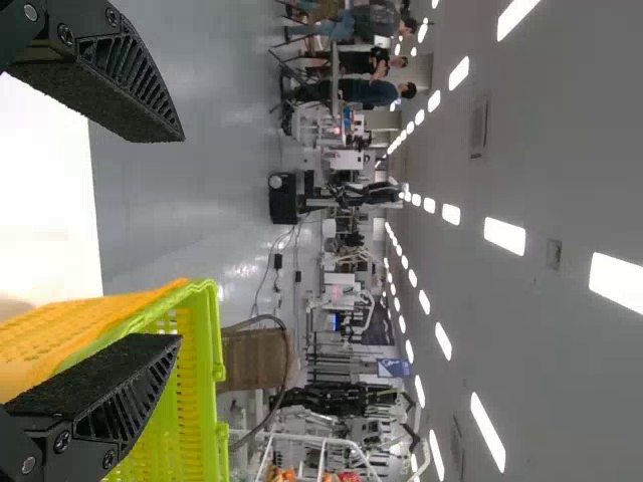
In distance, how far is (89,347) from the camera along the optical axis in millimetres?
296

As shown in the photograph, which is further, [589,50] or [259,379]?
[589,50]

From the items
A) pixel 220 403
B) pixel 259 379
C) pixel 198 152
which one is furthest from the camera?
pixel 220 403

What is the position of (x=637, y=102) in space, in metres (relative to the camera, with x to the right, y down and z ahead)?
(1.956, -0.831, 2.414)

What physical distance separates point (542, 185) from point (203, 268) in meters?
3.094

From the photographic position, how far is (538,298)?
3.650 m

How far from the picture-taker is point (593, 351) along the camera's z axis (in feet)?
9.127

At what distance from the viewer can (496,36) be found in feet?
15.826

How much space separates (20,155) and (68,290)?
0.189 metres

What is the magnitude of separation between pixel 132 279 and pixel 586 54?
3499 millimetres

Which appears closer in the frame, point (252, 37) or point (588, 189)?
point (588, 189)

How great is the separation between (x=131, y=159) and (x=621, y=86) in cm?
302.6

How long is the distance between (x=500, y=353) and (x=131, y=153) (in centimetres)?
433.7

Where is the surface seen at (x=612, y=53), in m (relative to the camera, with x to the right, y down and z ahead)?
(1.993, -1.256, 2.670)

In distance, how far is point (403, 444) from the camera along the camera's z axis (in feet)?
12.305

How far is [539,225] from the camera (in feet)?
12.046

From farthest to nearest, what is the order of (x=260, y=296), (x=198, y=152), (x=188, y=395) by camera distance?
(x=260, y=296) > (x=198, y=152) > (x=188, y=395)

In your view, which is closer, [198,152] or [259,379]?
[259,379]

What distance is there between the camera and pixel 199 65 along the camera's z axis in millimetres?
2643

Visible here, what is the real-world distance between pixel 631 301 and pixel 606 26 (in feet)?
6.280

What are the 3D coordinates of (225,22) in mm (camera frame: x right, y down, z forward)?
(-762, -1722, 3137)

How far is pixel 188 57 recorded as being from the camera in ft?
8.169

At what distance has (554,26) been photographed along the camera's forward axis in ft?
11.358
